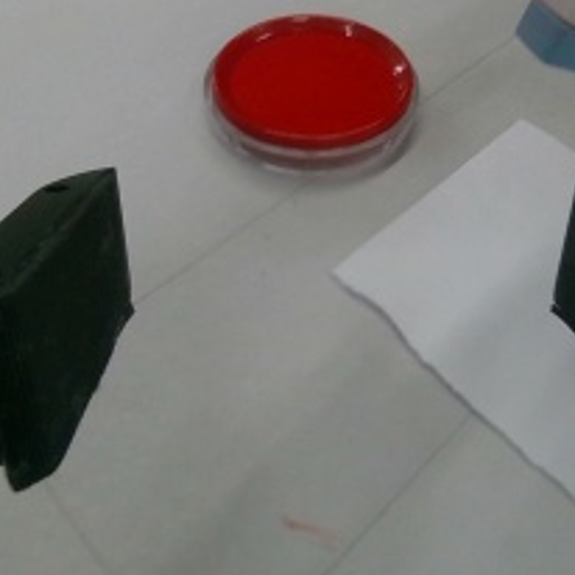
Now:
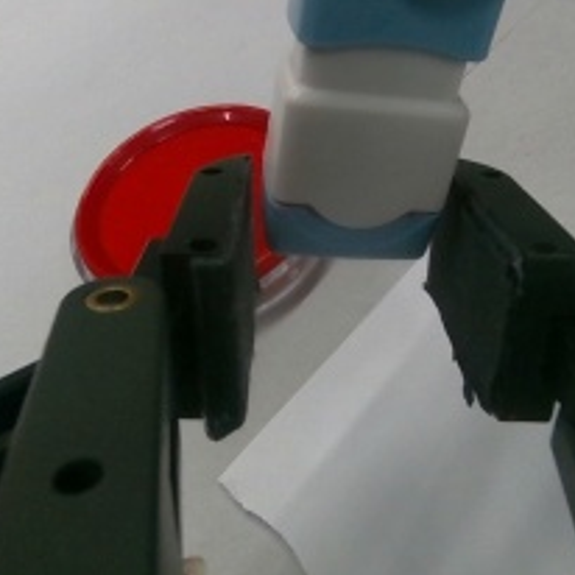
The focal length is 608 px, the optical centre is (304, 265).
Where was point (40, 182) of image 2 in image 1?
[156, 52]
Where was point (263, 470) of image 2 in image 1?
[365, 271]
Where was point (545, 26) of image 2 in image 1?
out of view
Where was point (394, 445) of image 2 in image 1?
[463, 266]
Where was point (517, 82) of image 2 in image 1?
hidden
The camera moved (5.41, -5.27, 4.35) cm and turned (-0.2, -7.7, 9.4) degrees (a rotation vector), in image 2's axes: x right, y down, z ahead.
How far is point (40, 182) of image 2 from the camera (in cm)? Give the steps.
Match in image 1: (156, 52)
Lens distortion: small
Corrected for the turn = (156, 52) rotated by (0.2, 7.7, -9.4) degrees = (208, 75)
Parallax in x = 208 - 40 = 168 px
Pixels from centre = 208 - 304 = -96 px
Depth = (focal length * move right - pixels from centre * move ahead) / parallax = (608 * 5.41 - (-96) * 4.35) / 168 = (3289.28 - (-417.6)) / 168 = 3706.88 / 168 = 22.1 cm
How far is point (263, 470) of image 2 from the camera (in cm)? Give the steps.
Match in image 1: (365, 271)
Lens distortion: small
Corrected for the turn = (365, 271) rotated by (0.2, 7.7, -9.4) degrees = (449, 252)
Parallax in y = 252 - 470 = -218 px
Pixels from centre = 252 - 265 = -13 px
Depth = (focal length * move down - pixels from centre * move ahead) / parallax = (608 * (-5.27) - (-13) * 4.35) / (-218) = (-3204.16 - (-56.55)) / (-218) = -3147.61 / (-218) = 14.4 cm
